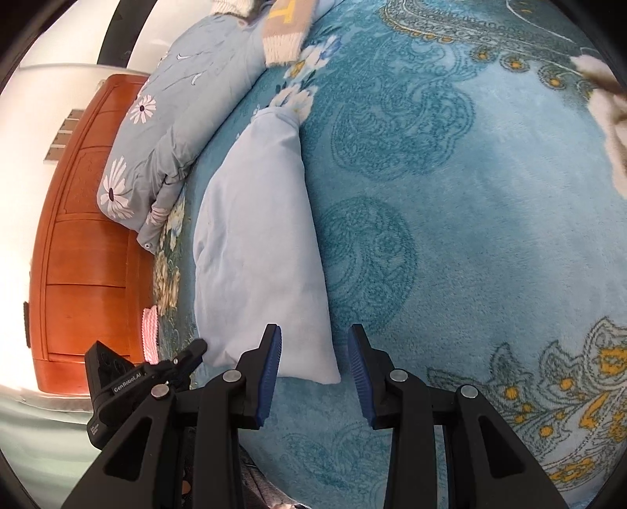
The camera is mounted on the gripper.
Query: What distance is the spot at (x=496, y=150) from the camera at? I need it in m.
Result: 0.087 meters
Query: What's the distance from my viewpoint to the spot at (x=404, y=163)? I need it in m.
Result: 0.130 meters
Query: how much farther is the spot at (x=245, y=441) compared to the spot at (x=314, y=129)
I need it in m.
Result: 0.057 meters
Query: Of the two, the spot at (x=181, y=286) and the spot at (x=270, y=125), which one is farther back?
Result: The spot at (x=181, y=286)
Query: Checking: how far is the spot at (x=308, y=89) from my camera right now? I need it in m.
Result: 0.203 meters
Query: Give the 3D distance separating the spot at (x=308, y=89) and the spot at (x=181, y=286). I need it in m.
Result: 0.430 meters
